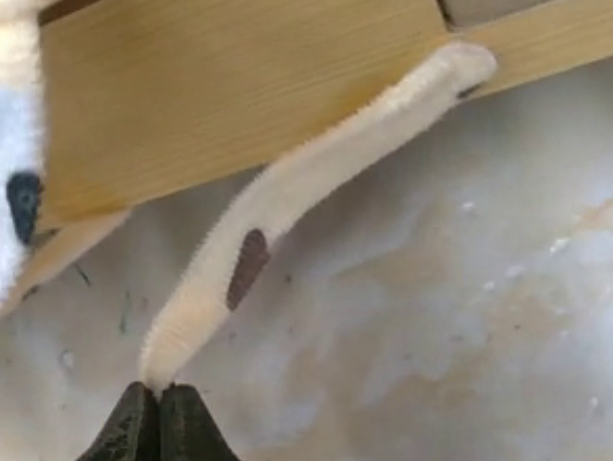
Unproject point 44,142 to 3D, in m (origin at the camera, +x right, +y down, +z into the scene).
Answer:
(-0.023, -0.008, 0.071)

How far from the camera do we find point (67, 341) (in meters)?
0.20

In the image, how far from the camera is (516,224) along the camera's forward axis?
168mm

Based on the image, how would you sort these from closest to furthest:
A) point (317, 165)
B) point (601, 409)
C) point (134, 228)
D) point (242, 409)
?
point (317, 165), point (601, 409), point (242, 409), point (134, 228)

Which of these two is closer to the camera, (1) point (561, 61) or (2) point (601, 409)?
(1) point (561, 61)

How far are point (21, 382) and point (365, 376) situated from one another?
0.295ft

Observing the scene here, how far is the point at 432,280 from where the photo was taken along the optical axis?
171 mm

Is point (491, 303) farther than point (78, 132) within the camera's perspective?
Yes

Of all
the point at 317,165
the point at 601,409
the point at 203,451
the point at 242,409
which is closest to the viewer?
the point at 203,451

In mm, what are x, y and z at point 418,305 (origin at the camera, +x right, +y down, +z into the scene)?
(22, 15, 170)

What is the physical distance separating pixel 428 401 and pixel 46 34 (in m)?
0.10

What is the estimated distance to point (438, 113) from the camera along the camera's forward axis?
0.12 m

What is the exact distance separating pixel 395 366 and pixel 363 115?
0.218 feet

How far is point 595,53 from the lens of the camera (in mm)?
118

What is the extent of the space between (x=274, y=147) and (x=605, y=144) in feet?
0.24

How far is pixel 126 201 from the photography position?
137 mm

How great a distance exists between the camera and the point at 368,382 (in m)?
0.17

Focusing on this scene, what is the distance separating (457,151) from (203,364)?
0.07 m

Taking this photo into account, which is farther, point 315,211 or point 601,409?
point 315,211

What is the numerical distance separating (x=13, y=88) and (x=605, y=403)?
4.85 inches

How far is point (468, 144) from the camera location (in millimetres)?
176

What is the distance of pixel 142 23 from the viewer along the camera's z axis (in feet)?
0.31

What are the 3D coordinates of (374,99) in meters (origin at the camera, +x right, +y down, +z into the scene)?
(0.009, -0.018, 0.119)
